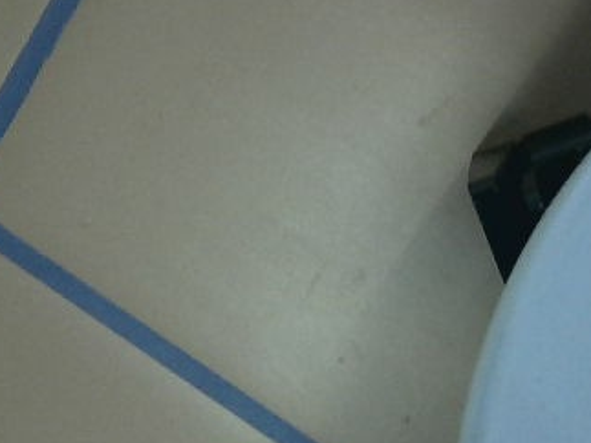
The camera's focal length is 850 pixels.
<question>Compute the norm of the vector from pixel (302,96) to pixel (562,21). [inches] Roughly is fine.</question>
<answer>4 inches</answer>
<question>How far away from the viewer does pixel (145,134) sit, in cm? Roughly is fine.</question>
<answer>31 centimeters</answer>
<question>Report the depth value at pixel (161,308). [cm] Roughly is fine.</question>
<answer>32 centimeters</answer>
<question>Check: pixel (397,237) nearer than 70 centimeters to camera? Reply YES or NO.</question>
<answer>YES</answer>
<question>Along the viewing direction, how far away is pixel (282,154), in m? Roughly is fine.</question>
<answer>0.30 meters</answer>
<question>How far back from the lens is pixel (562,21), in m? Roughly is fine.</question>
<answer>0.27 meters</answer>
